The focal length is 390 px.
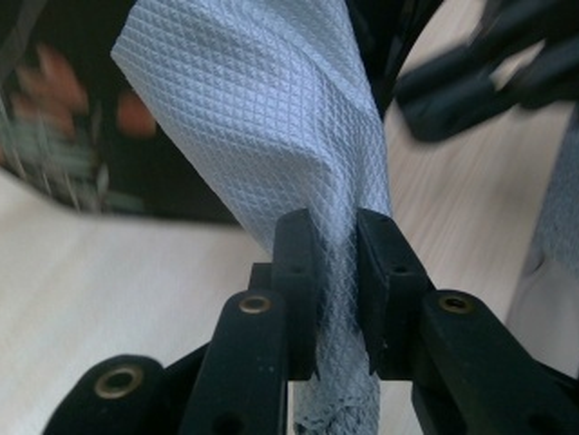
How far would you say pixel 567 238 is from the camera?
102.3 centimetres

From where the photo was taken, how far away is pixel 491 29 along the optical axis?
161 millimetres

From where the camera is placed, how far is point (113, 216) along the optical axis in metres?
0.22

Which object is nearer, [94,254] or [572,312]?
[94,254]

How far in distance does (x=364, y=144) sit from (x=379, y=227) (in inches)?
0.95

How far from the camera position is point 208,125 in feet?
0.31

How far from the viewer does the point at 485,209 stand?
0.25m

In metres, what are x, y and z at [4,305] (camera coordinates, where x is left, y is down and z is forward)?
(0.139, 0.043, 0.192)

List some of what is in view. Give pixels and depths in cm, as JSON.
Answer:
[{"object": "grey cloth", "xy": [272, 118], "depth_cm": 9.0}]

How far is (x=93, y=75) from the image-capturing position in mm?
133

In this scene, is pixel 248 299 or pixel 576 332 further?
pixel 576 332

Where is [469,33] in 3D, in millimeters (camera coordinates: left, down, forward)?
(-146, -149, 316)

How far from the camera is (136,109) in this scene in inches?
5.77

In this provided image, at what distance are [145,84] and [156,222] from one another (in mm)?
135

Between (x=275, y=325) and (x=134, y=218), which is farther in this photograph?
(x=134, y=218)

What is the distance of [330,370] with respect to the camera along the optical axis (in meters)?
0.09

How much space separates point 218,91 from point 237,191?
25 mm

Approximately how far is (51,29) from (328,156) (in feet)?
0.32
